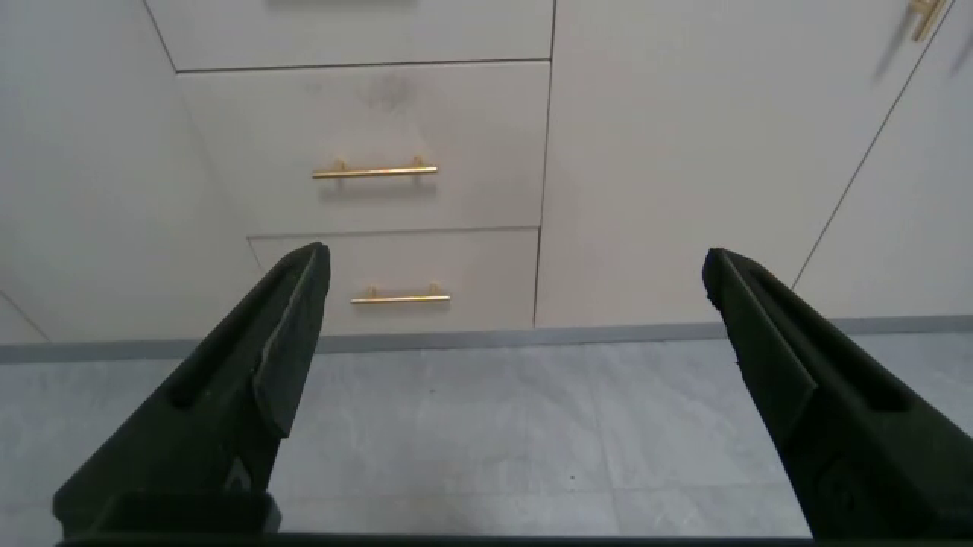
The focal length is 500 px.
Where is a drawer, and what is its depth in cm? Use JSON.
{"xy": [289, 122], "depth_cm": 57.5}
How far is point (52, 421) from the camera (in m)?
0.899
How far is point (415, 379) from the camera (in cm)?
89.9
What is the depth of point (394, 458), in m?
0.797
